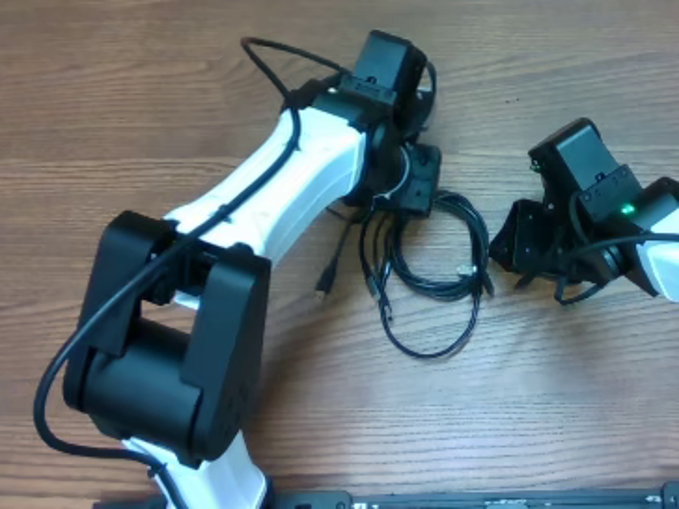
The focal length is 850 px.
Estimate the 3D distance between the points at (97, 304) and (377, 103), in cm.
26.4
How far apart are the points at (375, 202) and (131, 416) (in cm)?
37.5
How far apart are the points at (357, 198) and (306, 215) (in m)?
0.247
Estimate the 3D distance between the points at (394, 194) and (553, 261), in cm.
16.1
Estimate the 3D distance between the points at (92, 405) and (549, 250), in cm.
41.9
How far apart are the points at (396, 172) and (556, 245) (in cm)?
15.8
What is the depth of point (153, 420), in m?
0.469
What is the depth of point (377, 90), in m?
0.712
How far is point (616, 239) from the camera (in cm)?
63.7
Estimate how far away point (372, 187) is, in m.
0.766
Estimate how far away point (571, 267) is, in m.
0.768
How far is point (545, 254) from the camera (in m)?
0.782
